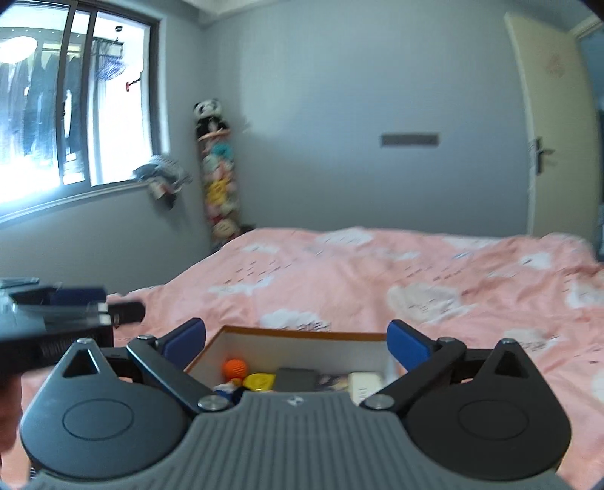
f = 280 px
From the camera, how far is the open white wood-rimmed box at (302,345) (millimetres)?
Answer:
around 481 mm
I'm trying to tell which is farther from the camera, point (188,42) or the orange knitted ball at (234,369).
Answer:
point (188,42)
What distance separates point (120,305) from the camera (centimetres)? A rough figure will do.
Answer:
around 24 cm
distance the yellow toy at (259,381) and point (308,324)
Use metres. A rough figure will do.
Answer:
around 0.17 m
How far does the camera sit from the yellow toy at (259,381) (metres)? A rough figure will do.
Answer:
around 0.47 m
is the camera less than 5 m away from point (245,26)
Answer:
yes
